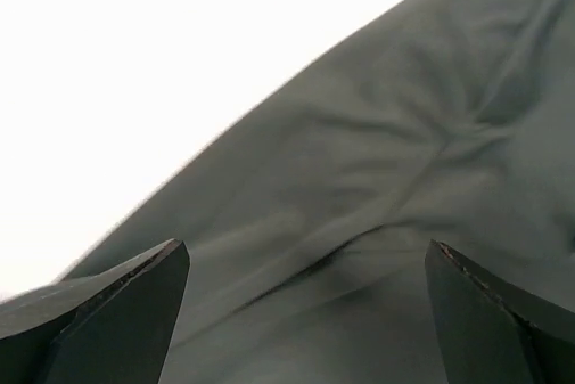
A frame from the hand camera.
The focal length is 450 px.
1. How far are you from the fabric at (502,120)? Measure from the fingertips.
a: 0.246 meters
b: 0.132 meters
b
